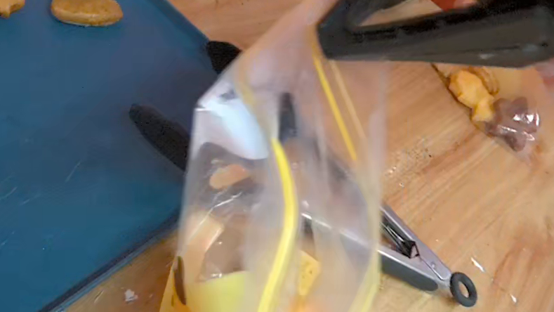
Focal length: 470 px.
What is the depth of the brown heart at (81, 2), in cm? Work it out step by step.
Physical size ≈ 4.9 cm
Opposite edges: (51, 2), (117, 2)
Size in the image = 117 − 51 = 66 px
Depth = focal length × physical size / size in the image = 470 × 4.9 / 66 = 34.9 cm
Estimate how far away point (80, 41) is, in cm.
36.3
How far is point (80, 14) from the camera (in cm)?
36.2
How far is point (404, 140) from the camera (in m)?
0.422
